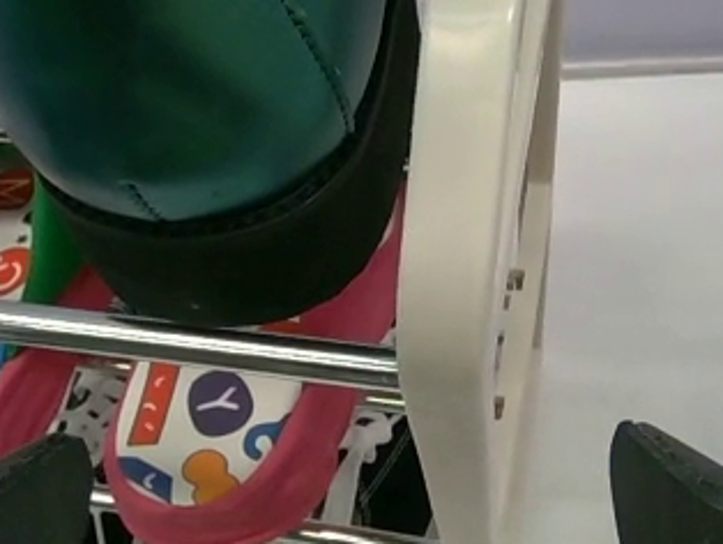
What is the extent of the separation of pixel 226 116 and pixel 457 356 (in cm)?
6.1

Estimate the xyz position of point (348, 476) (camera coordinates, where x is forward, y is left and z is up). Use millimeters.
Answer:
(414, 6, -94)

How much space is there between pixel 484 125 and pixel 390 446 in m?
0.315

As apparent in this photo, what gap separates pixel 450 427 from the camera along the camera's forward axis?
196 millimetres

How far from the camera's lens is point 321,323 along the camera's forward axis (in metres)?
0.216

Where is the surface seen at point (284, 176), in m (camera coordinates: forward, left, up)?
(0.167, 0.014, 0.017)

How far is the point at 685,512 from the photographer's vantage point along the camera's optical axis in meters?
0.112

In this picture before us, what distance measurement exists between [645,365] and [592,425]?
0.171 feet

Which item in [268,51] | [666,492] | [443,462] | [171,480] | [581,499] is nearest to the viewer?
[666,492]

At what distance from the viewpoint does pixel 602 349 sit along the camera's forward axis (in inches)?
22.15

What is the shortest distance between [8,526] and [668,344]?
1.644 feet

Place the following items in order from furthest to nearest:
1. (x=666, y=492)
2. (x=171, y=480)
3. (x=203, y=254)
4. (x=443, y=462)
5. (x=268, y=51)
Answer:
(x=171, y=480) → (x=443, y=462) → (x=203, y=254) → (x=268, y=51) → (x=666, y=492)

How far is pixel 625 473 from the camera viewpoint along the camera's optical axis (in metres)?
0.141

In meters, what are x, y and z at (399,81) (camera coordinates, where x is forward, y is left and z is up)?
(0.195, -0.008, 0.040)

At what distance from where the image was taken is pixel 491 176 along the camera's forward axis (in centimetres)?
16.2

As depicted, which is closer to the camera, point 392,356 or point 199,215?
point 199,215

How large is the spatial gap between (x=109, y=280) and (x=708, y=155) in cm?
52.6

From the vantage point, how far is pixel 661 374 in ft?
1.797

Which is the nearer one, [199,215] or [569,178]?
[199,215]

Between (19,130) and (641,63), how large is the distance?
591 mm

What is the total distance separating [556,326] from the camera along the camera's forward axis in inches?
22.64

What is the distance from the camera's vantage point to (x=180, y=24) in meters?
0.140

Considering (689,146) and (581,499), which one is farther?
(689,146)
